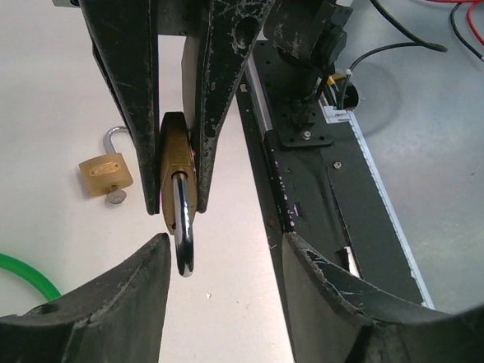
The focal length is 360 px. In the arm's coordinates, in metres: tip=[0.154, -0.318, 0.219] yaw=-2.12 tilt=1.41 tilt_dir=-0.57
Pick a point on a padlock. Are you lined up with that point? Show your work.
Padlock: pixel (106, 173)
Where the gripper would land if it went straight down: (208, 331)
Error right in the image ≈ -0.114 m
Error up in the image ≈ 0.158 m
Image right, in the arm's axes = (cos(yaw), sin(yaw)) = (cos(-2.12), sin(-2.12)) = (-0.522, -0.853)
Image up, in the arm's axes = (-sin(yaw), cos(yaw)) = (0.853, -0.522)
Move = error right × image right + error up × image up = -0.114 × (-0.522, -0.853) + 0.158 × (0.853, -0.522) = (0.194, 0.015) m
New position = tip + move = (0.154, -0.318) + (0.194, 0.015) = (0.348, -0.303) m
Length of the move = √(0.194² + 0.015²) = 0.195 m
Lined up (within 0.02 m)? 0.195 ≥ 0.02, so no
